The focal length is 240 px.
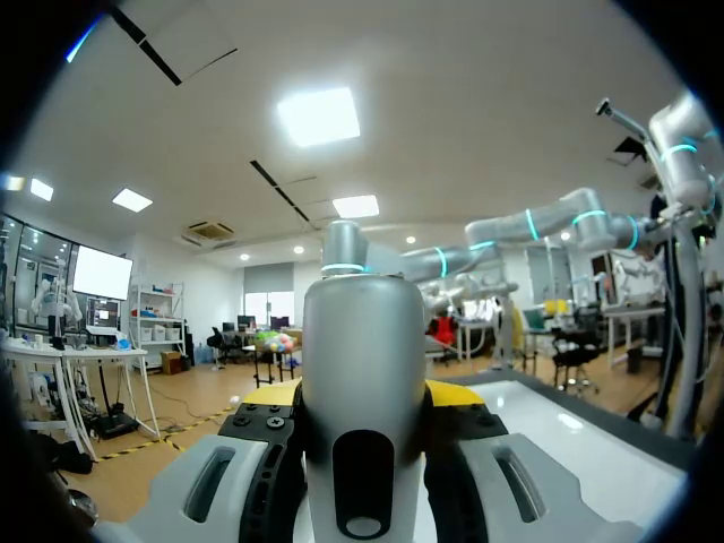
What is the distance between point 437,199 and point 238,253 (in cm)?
413.7

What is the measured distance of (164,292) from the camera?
3316 millimetres

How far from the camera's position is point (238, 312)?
541.5 centimetres

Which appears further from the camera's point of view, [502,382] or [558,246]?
[558,246]

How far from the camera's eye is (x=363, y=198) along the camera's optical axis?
10.498 feet

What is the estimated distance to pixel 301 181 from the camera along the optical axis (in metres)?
2.647

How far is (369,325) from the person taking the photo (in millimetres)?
81

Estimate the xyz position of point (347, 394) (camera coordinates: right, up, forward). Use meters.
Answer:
(-0.007, -0.039, 0.075)

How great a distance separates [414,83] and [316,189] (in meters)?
1.865

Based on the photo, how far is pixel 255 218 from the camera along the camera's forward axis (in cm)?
343.3

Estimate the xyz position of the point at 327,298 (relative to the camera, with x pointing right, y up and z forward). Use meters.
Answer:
(-0.015, -0.007, 0.086)

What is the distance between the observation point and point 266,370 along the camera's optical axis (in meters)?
3.762

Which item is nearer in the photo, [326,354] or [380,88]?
[326,354]

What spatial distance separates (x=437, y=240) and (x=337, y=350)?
498.8cm

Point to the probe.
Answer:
(362, 385)

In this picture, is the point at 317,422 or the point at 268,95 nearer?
the point at 317,422

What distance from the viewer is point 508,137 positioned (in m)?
1.852

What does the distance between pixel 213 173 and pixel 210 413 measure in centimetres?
263.3
